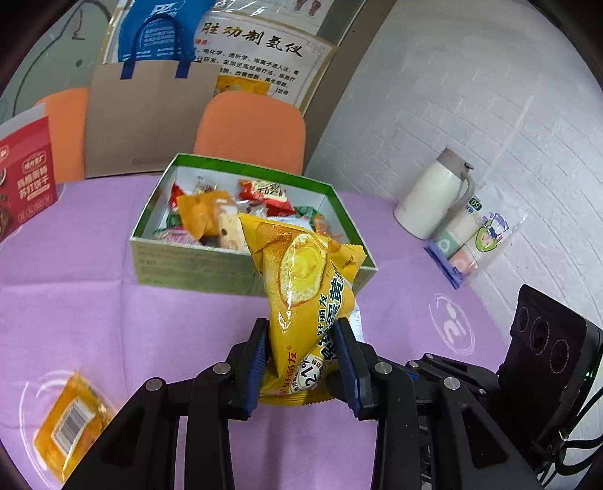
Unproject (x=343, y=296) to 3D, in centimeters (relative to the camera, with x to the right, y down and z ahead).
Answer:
(2.2, 1.7, 12.4)

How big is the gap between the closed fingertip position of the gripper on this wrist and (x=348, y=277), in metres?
0.04

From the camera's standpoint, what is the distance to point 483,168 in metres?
0.46

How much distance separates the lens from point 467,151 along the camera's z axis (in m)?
0.49

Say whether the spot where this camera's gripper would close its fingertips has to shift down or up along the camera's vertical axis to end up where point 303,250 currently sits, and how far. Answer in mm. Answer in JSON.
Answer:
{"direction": "up", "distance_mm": 42}

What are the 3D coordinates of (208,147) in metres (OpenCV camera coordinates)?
(-0.269, -0.334, 0.563)

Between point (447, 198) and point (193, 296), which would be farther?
point (447, 198)

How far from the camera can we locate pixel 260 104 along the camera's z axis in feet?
1.90

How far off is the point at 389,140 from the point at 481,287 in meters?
0.60

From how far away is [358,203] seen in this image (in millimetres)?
584

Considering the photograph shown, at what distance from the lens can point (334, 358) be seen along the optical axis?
0.379 ft

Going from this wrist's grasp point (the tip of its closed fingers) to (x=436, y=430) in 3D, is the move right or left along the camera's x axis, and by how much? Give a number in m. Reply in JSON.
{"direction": "right", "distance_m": 0.045}

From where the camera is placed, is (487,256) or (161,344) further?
(487,256)

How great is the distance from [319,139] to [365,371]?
1.21 m

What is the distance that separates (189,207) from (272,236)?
179mm

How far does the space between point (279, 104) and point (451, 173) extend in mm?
548

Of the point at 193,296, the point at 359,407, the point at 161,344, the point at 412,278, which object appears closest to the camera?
the point at 359,407

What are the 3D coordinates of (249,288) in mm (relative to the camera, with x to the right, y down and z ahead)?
(-60, 27, 256)

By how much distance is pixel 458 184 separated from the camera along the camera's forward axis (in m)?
0.48

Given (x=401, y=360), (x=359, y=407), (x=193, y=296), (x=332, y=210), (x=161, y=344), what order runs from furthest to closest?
1. (x=332, y=210)
2. (x=401, y=360)
3. (x=193, y=296)
4. (x=161, y=344)
5. (x=359, y=407)

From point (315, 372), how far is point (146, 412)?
0.08 metres

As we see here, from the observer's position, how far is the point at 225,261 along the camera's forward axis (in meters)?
0.22

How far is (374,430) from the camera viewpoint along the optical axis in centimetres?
20.1

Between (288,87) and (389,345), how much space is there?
104.9cm

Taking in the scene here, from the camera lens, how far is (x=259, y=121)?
0.60 m

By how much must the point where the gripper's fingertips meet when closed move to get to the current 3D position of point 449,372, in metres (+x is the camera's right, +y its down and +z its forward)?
(0.111, 0.047, 0.007)

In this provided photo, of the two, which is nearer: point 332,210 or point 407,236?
point 332,210
